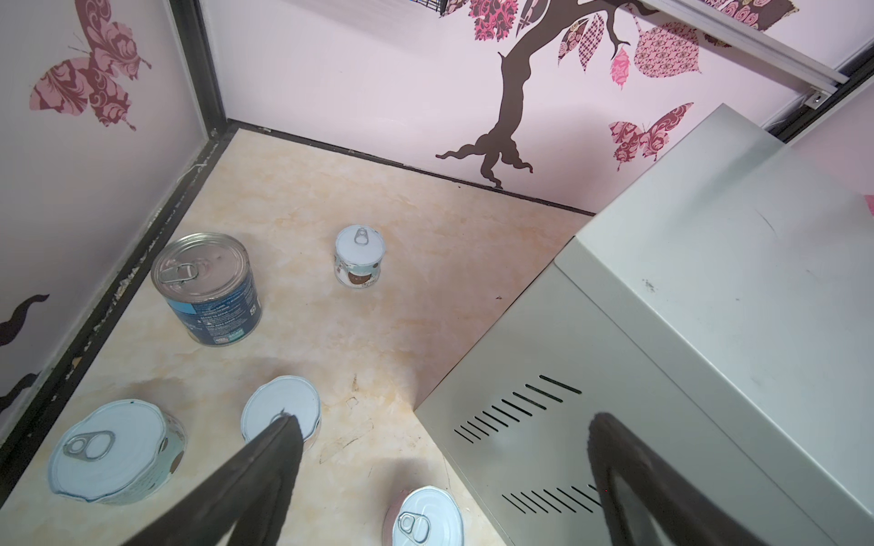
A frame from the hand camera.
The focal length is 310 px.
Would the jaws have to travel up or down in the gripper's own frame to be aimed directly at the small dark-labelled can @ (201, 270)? down
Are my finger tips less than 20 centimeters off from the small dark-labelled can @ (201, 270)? no
